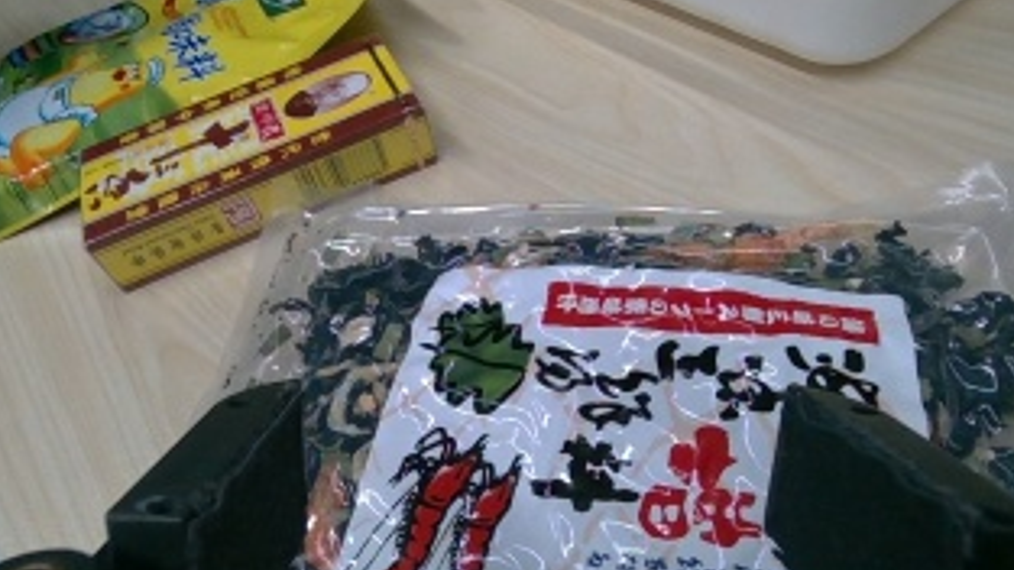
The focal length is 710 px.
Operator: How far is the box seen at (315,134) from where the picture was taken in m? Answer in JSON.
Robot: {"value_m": 0.235}
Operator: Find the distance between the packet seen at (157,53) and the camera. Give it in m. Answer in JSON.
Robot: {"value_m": 0.293}
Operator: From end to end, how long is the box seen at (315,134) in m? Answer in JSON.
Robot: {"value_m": 0.117}
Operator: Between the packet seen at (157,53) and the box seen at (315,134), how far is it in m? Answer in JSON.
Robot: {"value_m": 0.112}
